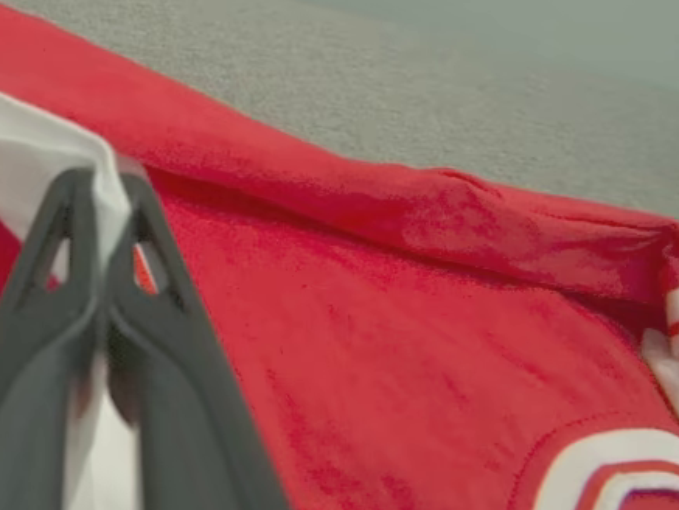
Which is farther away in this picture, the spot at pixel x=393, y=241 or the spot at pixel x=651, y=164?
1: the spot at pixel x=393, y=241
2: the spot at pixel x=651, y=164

2: the spot at pixel x=651, y=164

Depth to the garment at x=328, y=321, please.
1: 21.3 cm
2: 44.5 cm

1: 21.3 cm

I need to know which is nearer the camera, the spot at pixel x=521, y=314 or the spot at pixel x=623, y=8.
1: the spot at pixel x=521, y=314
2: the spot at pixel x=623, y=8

1: the spot at pixel x=521, y=314

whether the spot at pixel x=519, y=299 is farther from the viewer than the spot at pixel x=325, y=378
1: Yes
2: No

1: Yes

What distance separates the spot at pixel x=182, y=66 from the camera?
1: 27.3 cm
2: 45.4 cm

1: 27.3 cm

